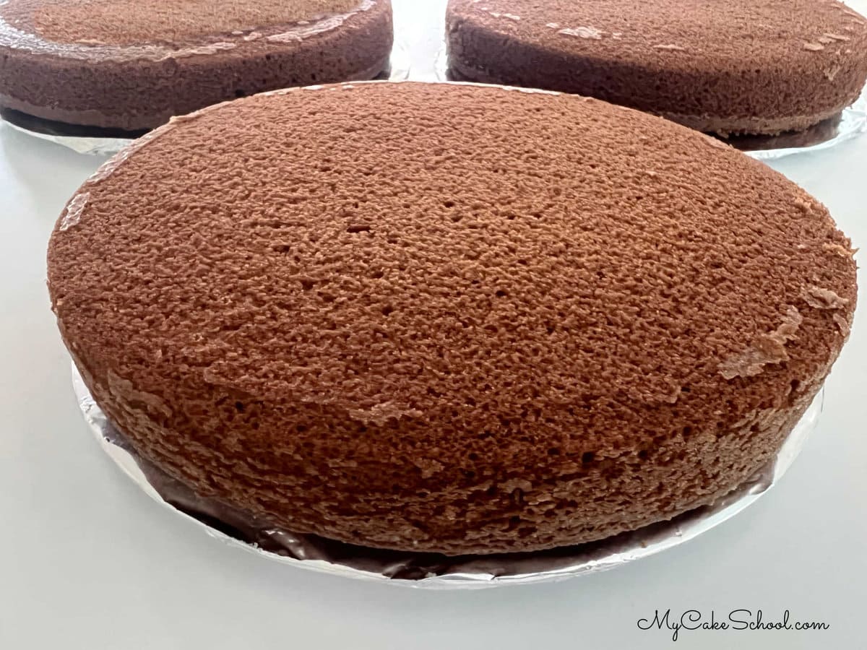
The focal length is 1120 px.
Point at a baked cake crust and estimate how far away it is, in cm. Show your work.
Pixel: (449, 313)
Opposite edges: (55, 295), (850, 325)
Size in the image = sqrt((850 - 55)^2 + (325 - 295)^2) = 796 px
Real size: about 20.0 cm
Depth = focal length * real size / size in the image = 1120 * 20.0 / 796 = 28.1 cm
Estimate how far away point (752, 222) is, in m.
0.303
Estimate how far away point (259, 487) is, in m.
0.274
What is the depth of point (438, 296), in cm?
27.8
